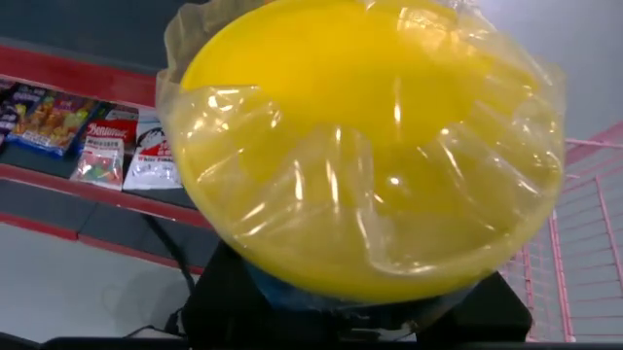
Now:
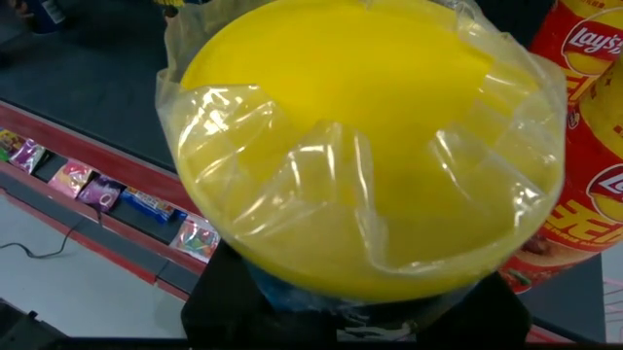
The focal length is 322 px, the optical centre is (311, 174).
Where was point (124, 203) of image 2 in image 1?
[11, 147]
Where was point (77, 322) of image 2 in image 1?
out of view
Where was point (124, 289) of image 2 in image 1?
[43, 252]
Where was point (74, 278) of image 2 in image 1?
out of view
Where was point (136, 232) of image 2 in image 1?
[31, 173]
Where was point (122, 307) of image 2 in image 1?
[44, 269]
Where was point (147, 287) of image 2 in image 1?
[69, 245]
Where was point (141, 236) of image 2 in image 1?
[37, 176]
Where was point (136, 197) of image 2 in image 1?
[24, 138]
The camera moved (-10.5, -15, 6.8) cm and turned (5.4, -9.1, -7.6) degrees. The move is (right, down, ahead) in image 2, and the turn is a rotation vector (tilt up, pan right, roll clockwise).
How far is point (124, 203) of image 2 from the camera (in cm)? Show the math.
Same point in image 1: (11, 147)
Lens distortion: small
With the camera's turn undone = (11, 147) rotated by (-5.4, 9.1, 7.6) degrees = (100, 147)
Parallax in y = 147 - 203 = -56 px
Pixels from centre = 147 - 174 = -27 px
Depth = (focal length * move down - pixels from centre * move ahead) / parallax = (322 * (-15) - (-27) * 6.8) / (-56) = (-4830 - (-183.6)) / (-56) = -4646.4 / (-56) = 83.0 cm
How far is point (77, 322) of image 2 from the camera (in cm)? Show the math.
Same point in image 1: out of view, so can't triangulate
Depth ≈ 112.3 cm
